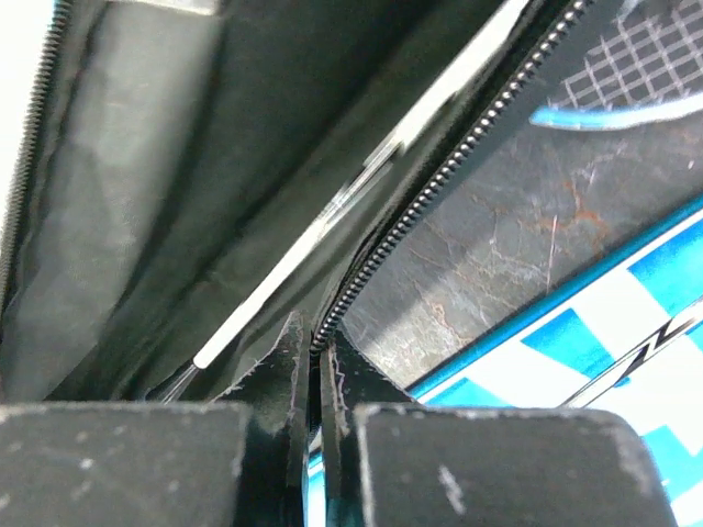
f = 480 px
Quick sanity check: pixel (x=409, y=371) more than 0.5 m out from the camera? No
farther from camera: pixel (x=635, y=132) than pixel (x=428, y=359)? No
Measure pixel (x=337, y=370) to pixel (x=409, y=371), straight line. 0.175 m
